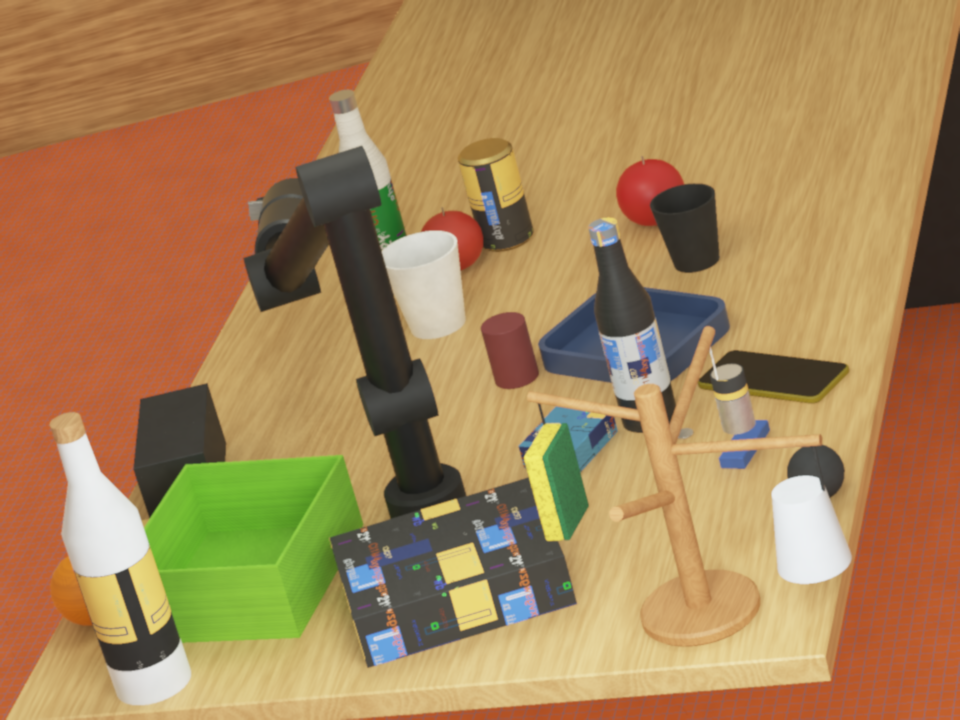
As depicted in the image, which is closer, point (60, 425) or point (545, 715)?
point (60, 425)

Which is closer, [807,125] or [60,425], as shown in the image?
[60,425]

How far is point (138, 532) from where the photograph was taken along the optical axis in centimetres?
315.1

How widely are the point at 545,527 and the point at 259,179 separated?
295.6cm

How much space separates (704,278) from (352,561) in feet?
2.238

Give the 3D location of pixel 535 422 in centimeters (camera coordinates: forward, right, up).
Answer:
(352.7, 5.9, -6.7)

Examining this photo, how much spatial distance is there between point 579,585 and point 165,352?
227.7cm

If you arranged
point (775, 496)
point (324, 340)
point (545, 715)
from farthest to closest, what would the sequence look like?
point (545, 715)
point (324, 340)
point (775, 496)

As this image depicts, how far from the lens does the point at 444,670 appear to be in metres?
3.136

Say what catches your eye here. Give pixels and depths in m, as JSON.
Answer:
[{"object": "phone", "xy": [783, 375], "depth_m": 3.470}, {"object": "bottle", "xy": [627, 324], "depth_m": 3.391}]

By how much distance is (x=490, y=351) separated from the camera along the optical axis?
11.789 ft

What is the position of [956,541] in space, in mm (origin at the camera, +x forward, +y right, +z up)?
(4321, 624, -238)

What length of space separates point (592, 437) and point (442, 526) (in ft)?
0.779

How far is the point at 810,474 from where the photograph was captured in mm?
3211

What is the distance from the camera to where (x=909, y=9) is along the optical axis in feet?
14.005

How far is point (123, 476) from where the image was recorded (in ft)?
16.550

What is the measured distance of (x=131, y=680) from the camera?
125.95 inches

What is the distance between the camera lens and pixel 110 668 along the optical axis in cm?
320.9
